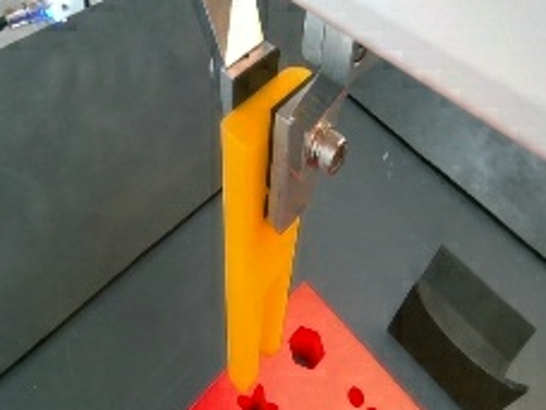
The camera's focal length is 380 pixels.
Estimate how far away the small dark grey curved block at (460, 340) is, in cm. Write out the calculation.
Physical size: about 11.0 cm
Endpoints: (429, 373), (501, 300)
Apparent size = sqrt((501 - 429)^2 + (373 - 300)^2) = 103 px
Depth = focal length * physical size / apparent size = 380 * 11.0 / 103 = 40.6 cm
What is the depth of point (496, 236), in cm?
51.7
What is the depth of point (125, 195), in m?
0.435
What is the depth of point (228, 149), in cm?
12.8
